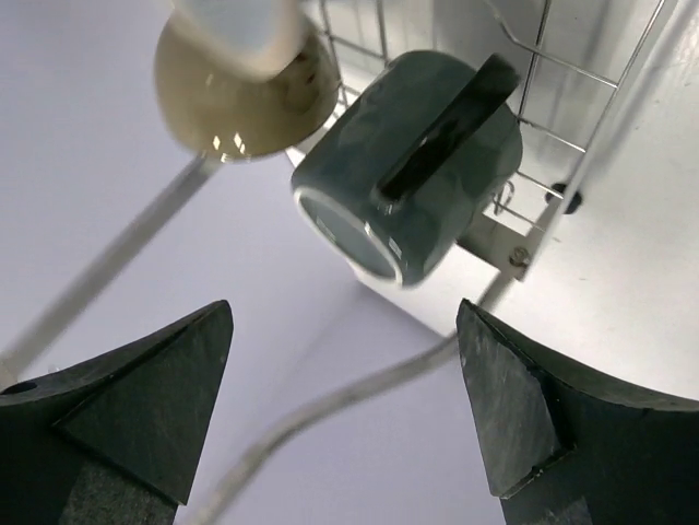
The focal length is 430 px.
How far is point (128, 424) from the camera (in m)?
0.084
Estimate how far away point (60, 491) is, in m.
0.068
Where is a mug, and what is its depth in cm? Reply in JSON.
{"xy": [413, 161], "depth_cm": 17.3}
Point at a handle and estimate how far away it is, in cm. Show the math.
Position in the image: (494, 82)
Opposite edges: (389, 201), (509, 65)
Size in pixels = sqrt((509 - 389)^2 + (201 - 65)^2) = 181 px
True size: about 7.0 cm
Distance from the camera = focal length * true size / size in pixels = 430 * 7.0 / 181 = 16.6 cm
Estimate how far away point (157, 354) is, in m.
0.097
